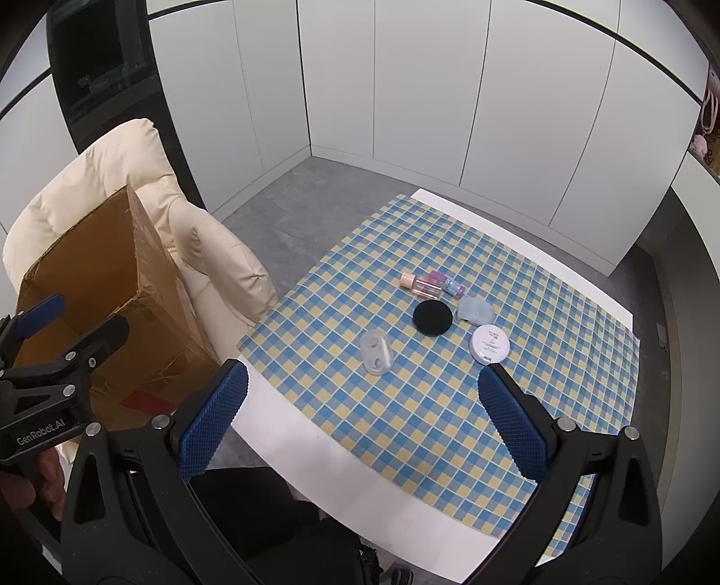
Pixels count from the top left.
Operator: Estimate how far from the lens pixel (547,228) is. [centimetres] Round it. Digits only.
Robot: 110
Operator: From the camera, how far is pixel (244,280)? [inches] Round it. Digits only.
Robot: 15
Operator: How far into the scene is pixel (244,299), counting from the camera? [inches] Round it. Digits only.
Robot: 15
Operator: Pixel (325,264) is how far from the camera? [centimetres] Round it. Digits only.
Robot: 44
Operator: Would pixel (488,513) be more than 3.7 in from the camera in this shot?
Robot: Yes.
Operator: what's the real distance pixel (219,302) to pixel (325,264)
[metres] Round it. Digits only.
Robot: 0.21
